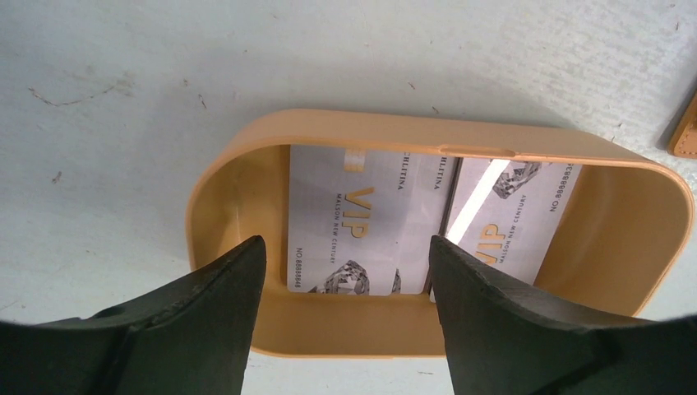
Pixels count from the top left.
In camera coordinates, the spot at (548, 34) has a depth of 13.7 cm.
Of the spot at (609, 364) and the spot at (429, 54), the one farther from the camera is the spot at (429, 54).
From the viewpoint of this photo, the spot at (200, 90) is 13.9 cm away.
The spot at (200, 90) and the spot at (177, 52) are 1.5 cm apart.
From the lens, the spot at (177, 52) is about 13.2 cm away.
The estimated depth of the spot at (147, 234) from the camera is 17.0 cm.
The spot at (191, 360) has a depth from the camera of 7.8 cm.
